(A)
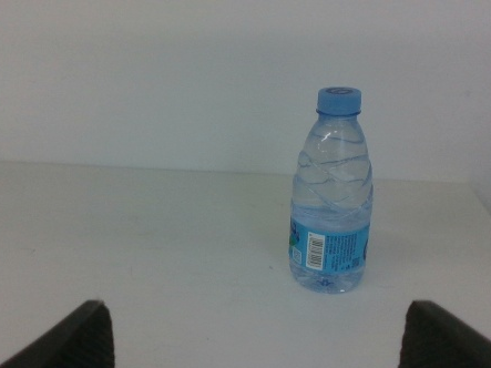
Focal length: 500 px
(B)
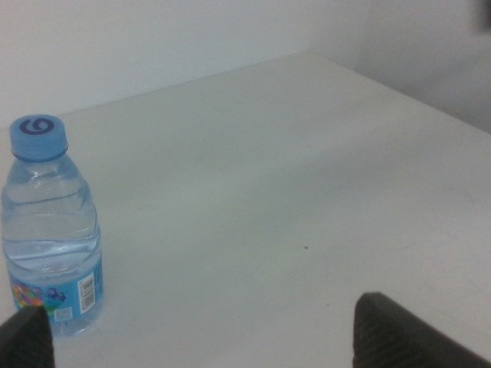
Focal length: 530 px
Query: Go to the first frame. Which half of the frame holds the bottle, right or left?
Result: right
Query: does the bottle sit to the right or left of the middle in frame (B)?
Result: left
